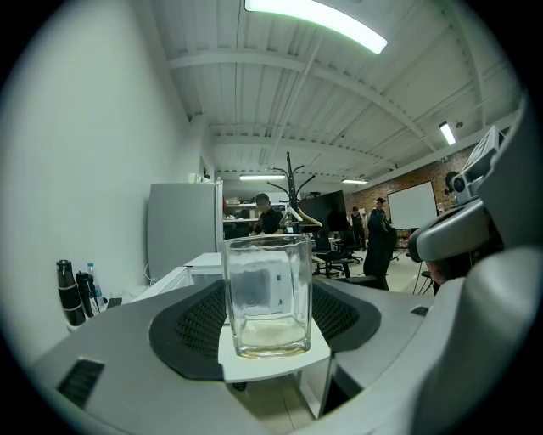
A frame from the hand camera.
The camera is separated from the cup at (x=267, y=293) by 0.07 m.
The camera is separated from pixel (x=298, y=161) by 3.21 m.
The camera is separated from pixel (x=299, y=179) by 3.90 m.
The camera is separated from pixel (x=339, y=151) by 2.65 m.
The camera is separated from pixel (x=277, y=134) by 2.11 m.
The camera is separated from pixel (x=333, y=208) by 2.15 m.
